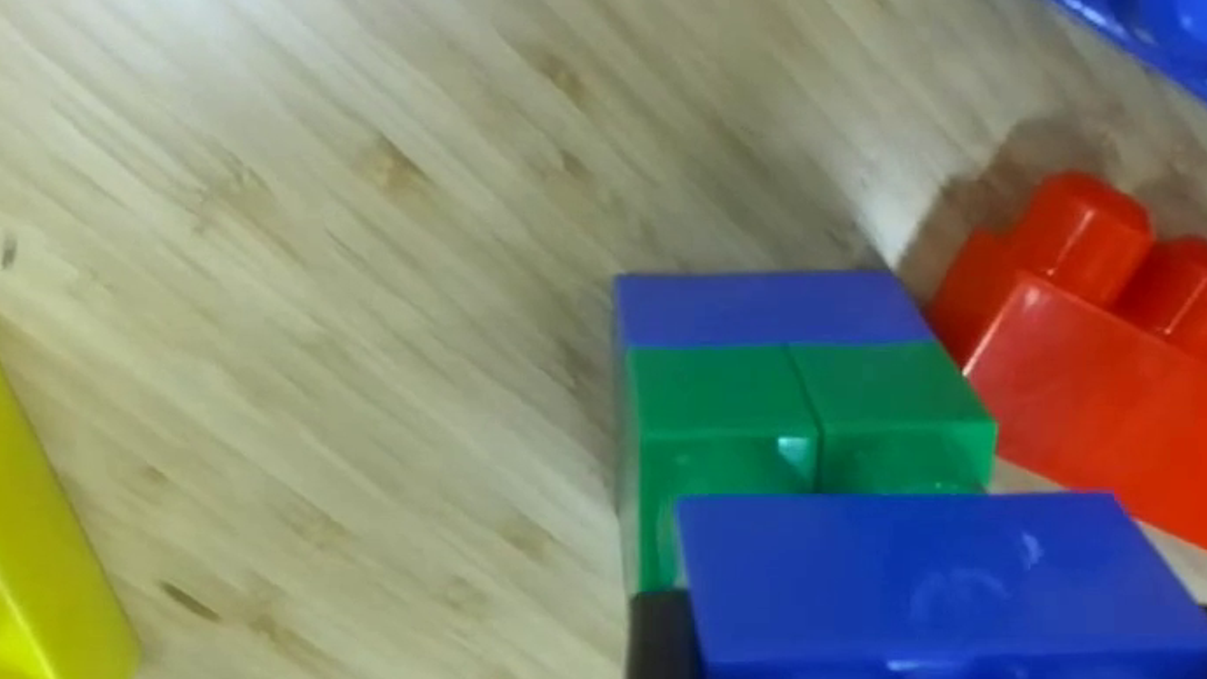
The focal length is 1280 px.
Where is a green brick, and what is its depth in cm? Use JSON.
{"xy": [905, 417], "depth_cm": 21.2}
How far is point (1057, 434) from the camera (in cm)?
28.3
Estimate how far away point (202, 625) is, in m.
0.323
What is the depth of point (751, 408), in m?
0.216
